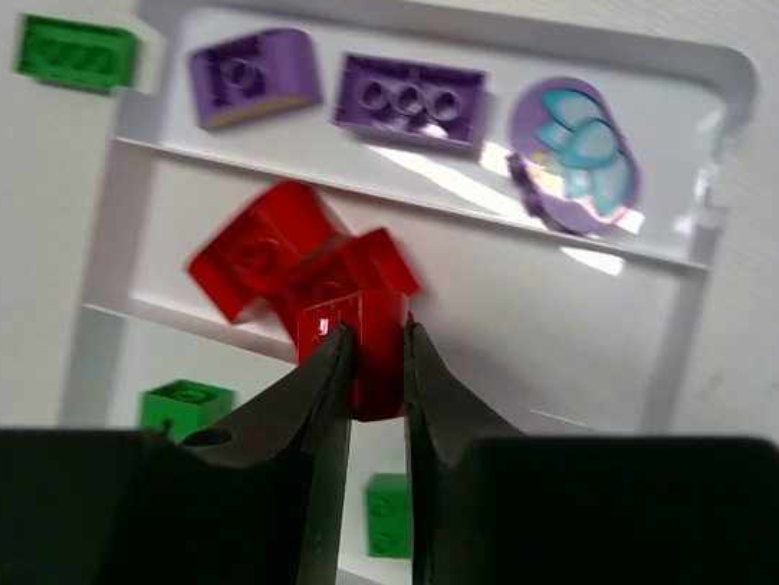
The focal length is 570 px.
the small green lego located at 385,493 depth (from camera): 24.8 centimeters
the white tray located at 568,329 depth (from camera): 24.9 centimeters
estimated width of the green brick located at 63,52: 3.3 centimeters
